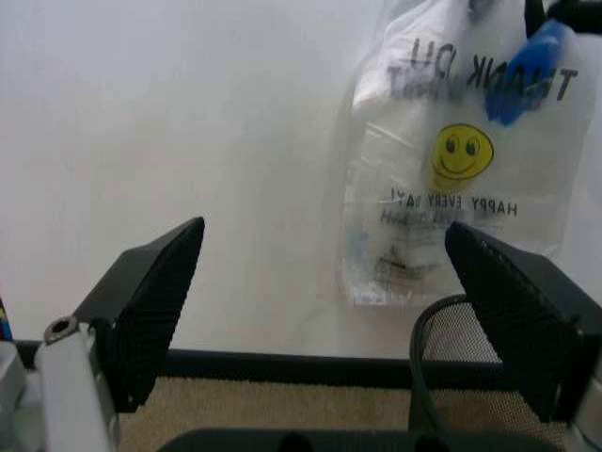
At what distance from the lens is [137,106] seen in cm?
45.9

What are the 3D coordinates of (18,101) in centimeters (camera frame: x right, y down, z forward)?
(-42.4, -14.3, 45.6)

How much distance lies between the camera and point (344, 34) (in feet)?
1.40

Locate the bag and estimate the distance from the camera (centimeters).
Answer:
(461, 180), 46.0 centimeters

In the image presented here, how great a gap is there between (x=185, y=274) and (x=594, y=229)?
0.69m

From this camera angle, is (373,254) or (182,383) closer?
(373,254)

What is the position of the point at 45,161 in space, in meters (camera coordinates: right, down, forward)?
(-0.407, -0.080, 0.484)

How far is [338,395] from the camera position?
60.7 cm

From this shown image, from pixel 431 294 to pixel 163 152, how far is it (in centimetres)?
46.3

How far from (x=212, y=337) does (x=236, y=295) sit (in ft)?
0.31

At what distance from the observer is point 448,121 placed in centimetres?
43.1

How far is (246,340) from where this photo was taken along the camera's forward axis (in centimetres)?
59.7

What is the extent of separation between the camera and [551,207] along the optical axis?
0.49 metres

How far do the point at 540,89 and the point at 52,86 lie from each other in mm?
706

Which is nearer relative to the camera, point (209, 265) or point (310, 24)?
point (310, 24)

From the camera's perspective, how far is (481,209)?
0.48m

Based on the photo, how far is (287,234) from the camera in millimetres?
522
